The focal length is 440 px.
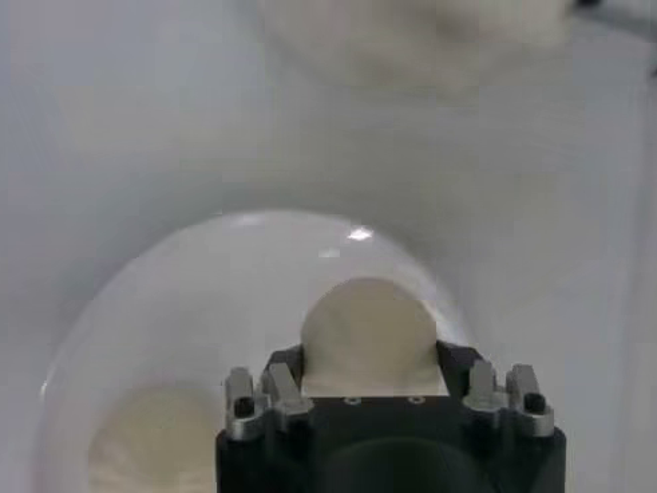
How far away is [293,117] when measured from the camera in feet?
1.147

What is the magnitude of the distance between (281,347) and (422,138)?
8.22 inches

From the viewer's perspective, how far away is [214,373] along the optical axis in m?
0.325

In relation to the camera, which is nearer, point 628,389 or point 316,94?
point 316,94

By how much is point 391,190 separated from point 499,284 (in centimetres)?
13.3

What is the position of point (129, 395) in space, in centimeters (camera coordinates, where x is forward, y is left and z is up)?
(30.9, 13.7, -10.3)

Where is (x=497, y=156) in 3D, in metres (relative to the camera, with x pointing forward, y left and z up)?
(0.394, -0.154, 0.082)

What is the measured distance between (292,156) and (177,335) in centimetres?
15.8

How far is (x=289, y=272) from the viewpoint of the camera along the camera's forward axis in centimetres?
33.2

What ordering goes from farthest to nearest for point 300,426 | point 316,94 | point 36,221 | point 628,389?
point 628,389
point 316,94
point 36,221
point 300,426

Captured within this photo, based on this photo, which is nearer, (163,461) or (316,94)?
(163,461)

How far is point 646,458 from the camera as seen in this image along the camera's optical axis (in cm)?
42.6

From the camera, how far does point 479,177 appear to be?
389 millimetres

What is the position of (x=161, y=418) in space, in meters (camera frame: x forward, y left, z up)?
(0.315, 0.118, -0.122)

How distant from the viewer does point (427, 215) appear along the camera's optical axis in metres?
0.376

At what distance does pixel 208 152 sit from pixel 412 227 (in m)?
0.173

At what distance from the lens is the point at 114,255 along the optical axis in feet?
1.036

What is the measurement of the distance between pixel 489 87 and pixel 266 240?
247mm

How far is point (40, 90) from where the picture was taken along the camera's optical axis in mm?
308

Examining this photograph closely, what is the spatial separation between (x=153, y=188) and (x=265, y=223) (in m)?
0.085

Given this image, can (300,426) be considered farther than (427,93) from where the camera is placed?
No

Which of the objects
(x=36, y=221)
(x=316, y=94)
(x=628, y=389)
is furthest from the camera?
(x=628, y=389)

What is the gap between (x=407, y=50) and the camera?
0.373m
